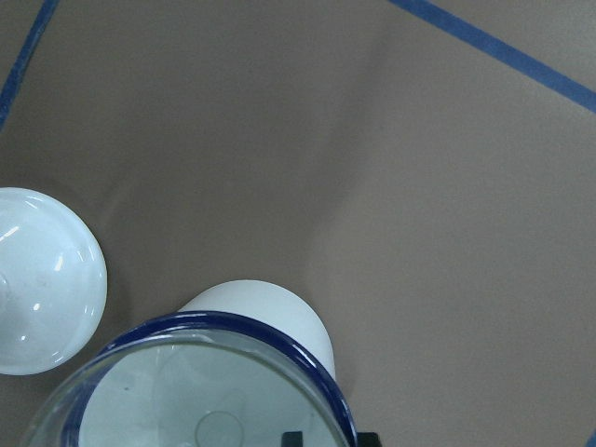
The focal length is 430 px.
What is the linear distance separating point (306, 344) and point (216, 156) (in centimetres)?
11.7

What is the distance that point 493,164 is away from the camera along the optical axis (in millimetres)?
238

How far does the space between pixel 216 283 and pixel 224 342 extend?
103 millimetres

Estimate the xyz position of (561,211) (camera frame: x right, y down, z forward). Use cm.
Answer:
(14.5, -0.8, 23.8)

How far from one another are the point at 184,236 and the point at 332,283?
9.0cm

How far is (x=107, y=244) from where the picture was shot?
0.832 ft

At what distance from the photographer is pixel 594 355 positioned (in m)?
0.242

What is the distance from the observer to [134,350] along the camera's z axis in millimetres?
152

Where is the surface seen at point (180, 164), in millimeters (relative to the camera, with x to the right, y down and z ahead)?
(-68, -35, 248)

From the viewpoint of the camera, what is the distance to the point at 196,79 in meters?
0.244

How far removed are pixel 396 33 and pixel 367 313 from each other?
0.156 m

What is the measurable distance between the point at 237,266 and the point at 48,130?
0.444 ft

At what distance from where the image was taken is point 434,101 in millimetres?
238

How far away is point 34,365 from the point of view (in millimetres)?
242

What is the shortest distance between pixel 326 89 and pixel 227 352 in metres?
0.155

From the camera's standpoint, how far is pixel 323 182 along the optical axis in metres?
0.244

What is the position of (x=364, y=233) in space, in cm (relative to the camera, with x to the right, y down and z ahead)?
(3.7, 0.4, 24.4)

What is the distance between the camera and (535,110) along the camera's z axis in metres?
0.235
